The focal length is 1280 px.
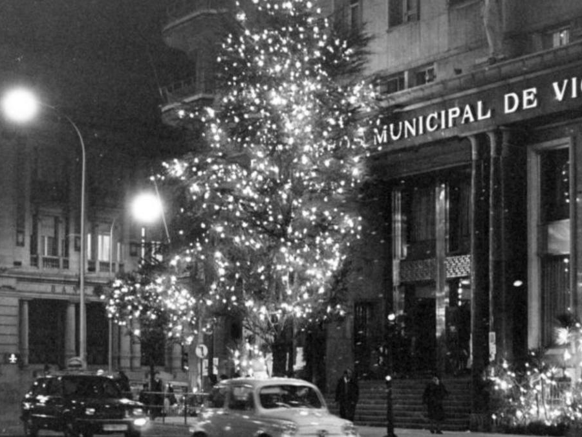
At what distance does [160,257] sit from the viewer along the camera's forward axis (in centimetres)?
6977

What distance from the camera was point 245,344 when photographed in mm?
45881

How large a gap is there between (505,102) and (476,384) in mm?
8416

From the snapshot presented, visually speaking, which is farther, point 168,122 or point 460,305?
point 168,122

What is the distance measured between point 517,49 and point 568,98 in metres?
3.92

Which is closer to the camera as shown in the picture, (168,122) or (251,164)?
(251,164)

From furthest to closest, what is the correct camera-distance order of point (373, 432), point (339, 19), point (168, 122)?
point (168, 122) → point (339, 19) → point (373, 432)

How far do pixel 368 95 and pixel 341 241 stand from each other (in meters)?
4.87

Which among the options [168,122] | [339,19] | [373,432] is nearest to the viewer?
[373,432]

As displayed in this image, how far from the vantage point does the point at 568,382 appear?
35.0m

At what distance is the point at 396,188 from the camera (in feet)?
147

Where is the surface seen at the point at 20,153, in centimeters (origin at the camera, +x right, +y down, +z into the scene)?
(-1637, -391, 7775)

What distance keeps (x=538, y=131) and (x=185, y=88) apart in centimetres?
2151

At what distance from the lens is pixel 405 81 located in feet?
145

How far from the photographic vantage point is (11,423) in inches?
1772

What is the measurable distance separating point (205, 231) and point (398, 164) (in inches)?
281

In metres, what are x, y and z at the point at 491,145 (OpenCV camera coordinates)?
(6.11, -2.21, 38.96)

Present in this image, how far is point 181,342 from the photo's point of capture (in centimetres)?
5365

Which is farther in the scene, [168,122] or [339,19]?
[168,122]

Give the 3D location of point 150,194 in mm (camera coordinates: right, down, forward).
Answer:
(-7999, -1361, 72970)

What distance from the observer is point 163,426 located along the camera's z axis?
4042cm

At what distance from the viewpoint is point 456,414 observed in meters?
38.6

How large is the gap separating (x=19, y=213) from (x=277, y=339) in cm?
4199
